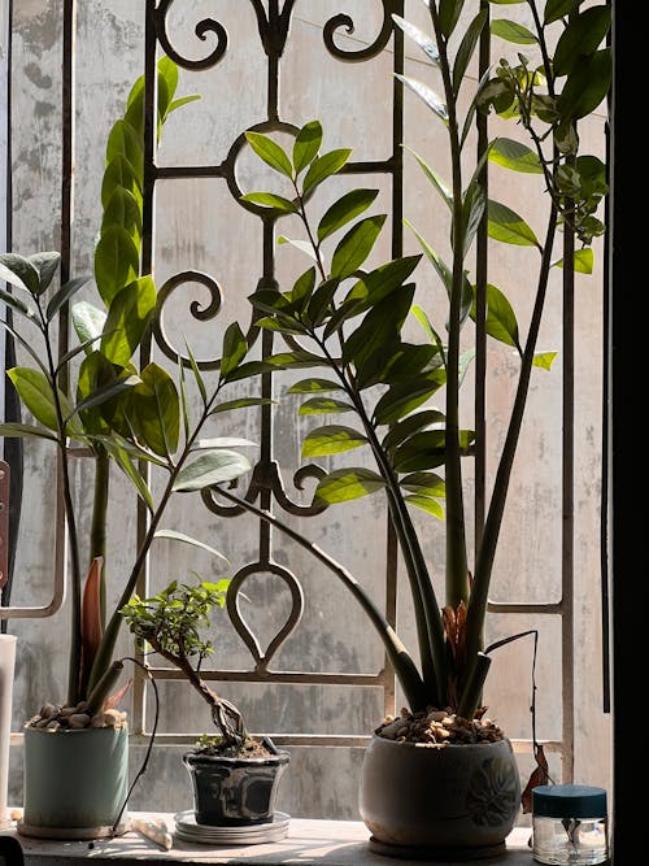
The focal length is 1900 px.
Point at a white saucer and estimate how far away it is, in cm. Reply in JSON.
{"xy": [230, 832], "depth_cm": 175.2}
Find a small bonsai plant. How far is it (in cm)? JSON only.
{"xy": [190, 652], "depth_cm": 180.1}
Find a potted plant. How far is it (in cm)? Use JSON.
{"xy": [227, 751], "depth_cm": 177.4}
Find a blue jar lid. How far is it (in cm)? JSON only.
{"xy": [569, 801], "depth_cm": 166.5}
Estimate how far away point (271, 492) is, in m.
1.952
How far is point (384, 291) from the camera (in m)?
1.801
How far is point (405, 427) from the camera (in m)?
1.825
